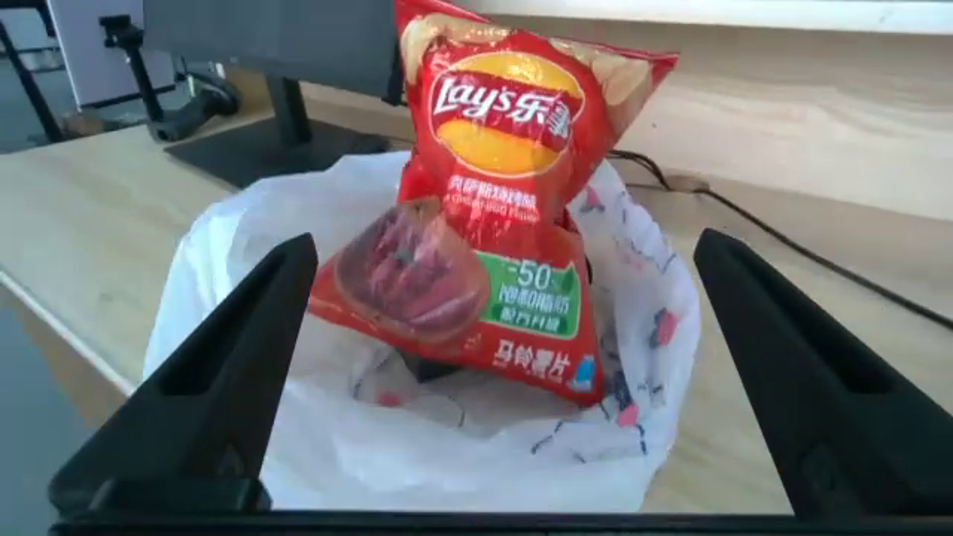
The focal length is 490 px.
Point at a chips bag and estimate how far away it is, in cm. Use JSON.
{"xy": [457, 282], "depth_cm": 21.4}
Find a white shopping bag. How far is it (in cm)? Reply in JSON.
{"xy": [468, 441], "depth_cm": 23.6}
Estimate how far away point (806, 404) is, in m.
0.082
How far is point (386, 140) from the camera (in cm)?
64.1
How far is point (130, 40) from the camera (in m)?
0.948
